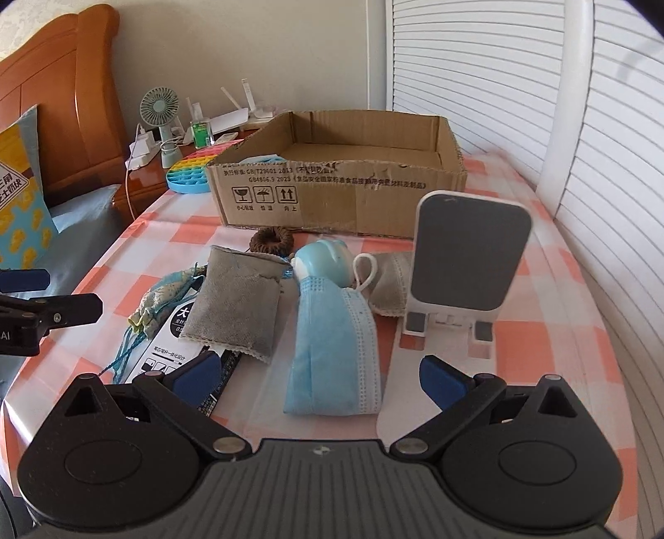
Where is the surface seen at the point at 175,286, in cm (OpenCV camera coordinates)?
(-12.1, 0.1, 23.9)

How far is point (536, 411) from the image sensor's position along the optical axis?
6.0 cm

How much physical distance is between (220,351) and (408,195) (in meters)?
0.200

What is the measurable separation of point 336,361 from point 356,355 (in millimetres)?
13

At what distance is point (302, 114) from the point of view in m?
0.453

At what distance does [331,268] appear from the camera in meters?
0.218

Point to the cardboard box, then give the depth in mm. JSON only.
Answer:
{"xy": [336, 195], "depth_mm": 278}

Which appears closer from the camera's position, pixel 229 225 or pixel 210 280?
pixel 210 280

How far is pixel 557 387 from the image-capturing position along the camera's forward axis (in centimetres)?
6.9

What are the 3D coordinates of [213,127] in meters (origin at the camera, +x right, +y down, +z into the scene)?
(-0.317, -0.466, 0.793)

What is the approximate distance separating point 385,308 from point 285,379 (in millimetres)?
85

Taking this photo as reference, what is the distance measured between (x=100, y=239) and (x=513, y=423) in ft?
2.501

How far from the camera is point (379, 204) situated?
0.895ft

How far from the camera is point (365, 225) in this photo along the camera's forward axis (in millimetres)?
294

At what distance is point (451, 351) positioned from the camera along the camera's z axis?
0.197 meters

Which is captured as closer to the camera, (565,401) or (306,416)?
(565,401)

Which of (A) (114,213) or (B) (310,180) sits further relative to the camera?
(A) (114,213)

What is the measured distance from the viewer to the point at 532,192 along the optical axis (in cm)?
36.6
